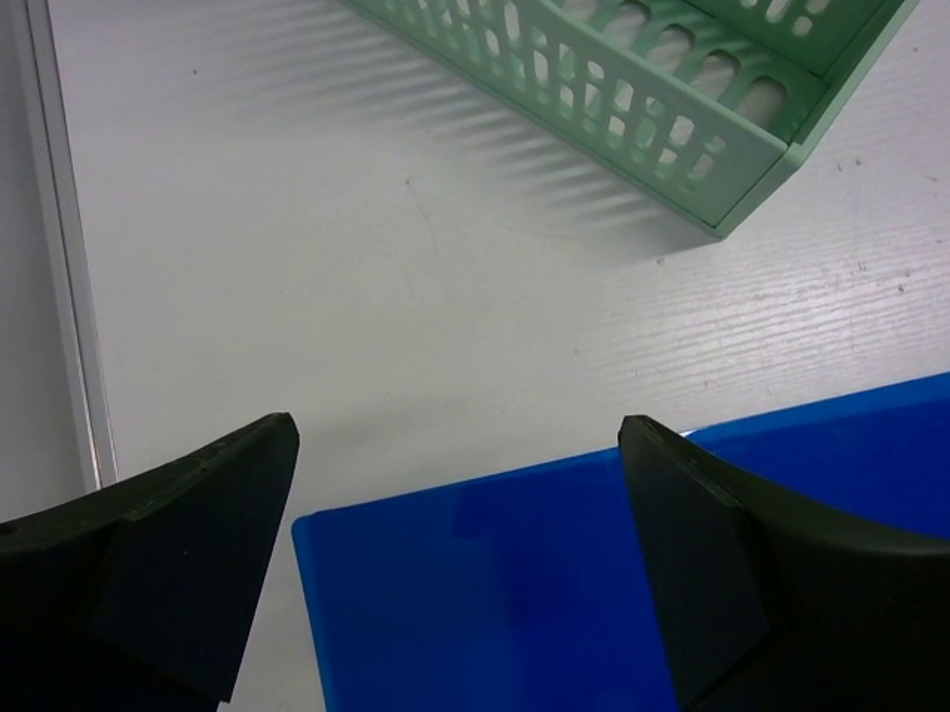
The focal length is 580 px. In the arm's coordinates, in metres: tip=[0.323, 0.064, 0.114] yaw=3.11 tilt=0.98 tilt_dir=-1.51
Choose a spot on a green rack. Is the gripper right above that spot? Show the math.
Green rack: at (704, 100)
Where the gripper would land: (503, 422)
Offset right in the image ≈ 0.072 m
Offset up in the image ≈ 0.097 m
Image right, in the arm's axes = (cos(yaw), sin(yaw)) = (cos(3.11), sin(3.11)) = (-1.000, 0.032)
Image up, in the arm's axes = (-sin(yaw), cos(yaw)) = (-0.032, -1.000)
Move = offset right × image right + offset up × image up = 0.072 × (-1.000, 0.032) + 0.097 × (-0.032, -1.000) = (-0.075, -0.095) m
New position = tip + move = (0.323, 0.064) + (-0.075, -0.095) = (0.248, -0.031) m
Length of the move = √((-0.075)² + (-0.095)²) = 0.121 m
Lined up (within 0.02 m)? 0.121 ≥ 0.02, so no
